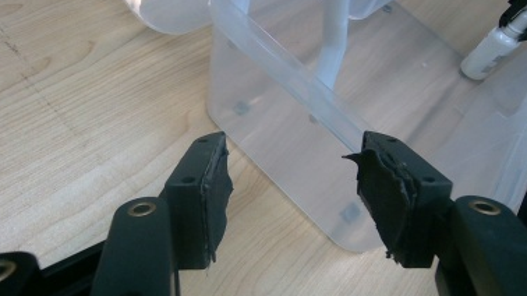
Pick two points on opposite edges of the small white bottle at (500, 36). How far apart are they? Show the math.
True size ≈ 2.8 cm
Endpoints: (493, 28), (512, 49)
Size in pixels = sqrt((512 - 493)^2 + (49 - 28)^2) = 28 px
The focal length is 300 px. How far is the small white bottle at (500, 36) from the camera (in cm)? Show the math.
Distance from the camera = focal length * true size / size in pixels = 300 * 2.8 / 28 = 30.0 cm
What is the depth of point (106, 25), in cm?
24.8
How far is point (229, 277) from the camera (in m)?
0.186
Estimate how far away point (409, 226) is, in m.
0.080
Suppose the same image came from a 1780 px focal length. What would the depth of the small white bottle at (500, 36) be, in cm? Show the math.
Distance from the camera = focal length * true size / size in pixels = 1780 * 2.8 / 28 = 178.0 cm
